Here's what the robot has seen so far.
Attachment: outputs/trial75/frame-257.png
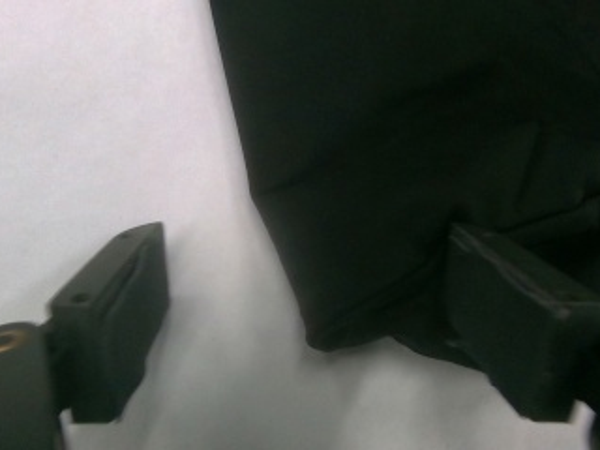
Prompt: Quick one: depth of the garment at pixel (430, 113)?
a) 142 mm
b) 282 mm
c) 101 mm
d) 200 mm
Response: a

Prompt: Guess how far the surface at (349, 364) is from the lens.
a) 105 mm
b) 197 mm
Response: a

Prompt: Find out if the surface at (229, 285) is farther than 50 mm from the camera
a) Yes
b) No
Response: a

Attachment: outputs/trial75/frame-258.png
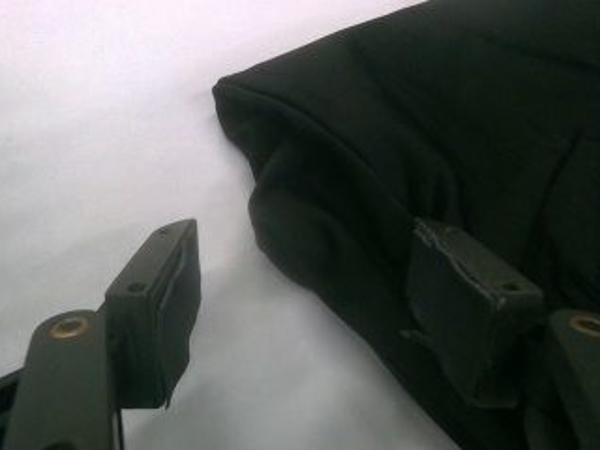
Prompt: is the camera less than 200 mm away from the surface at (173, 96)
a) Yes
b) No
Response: a

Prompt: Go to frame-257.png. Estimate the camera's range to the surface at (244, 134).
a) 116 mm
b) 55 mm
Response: a

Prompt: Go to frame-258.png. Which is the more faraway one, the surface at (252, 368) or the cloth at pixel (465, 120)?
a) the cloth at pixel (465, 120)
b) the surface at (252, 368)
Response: a

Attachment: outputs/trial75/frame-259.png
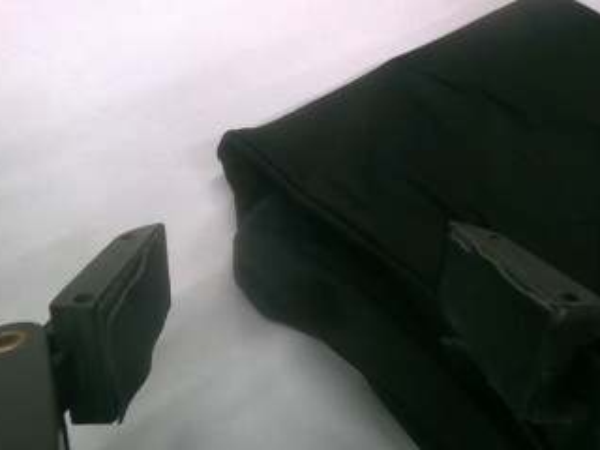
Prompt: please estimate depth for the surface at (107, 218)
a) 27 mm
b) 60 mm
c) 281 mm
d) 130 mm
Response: d

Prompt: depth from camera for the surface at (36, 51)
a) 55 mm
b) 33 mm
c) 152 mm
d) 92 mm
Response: c

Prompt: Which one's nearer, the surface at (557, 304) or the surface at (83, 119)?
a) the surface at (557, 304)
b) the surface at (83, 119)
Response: a

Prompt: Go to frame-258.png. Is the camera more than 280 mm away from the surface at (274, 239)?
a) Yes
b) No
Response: b

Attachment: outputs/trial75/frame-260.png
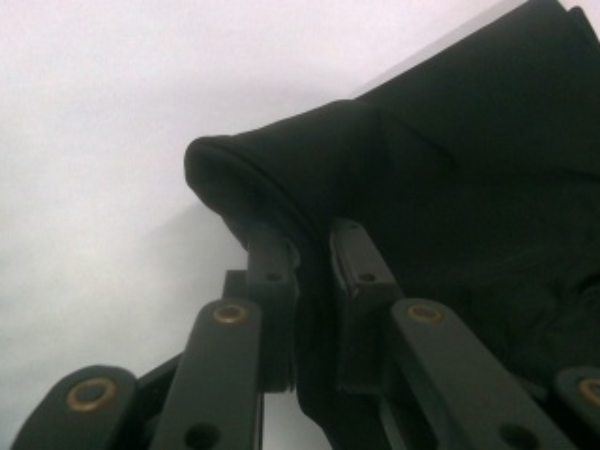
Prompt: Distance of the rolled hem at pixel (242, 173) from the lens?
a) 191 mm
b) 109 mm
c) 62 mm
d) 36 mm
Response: b

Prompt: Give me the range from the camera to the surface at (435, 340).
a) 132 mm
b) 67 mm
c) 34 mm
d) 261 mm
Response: b

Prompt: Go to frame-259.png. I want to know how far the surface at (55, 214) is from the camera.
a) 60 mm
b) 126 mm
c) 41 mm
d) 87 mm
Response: b

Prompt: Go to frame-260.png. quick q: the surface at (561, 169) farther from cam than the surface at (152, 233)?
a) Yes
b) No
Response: a

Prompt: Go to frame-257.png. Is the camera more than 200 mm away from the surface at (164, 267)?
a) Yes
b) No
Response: b

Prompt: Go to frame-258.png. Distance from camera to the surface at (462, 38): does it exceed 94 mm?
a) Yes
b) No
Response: a

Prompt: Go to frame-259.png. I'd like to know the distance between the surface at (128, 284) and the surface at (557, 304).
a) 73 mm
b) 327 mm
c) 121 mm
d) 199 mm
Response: a

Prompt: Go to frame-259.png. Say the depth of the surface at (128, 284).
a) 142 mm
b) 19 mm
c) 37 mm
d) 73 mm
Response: d

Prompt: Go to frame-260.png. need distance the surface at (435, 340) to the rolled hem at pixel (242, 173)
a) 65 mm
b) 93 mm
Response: a

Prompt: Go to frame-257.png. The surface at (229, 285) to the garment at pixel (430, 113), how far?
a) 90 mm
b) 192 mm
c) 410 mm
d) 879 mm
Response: a

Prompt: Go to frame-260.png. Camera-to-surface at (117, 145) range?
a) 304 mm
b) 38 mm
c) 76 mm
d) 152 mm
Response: d

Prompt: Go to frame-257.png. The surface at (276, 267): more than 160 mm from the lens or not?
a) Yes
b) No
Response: b

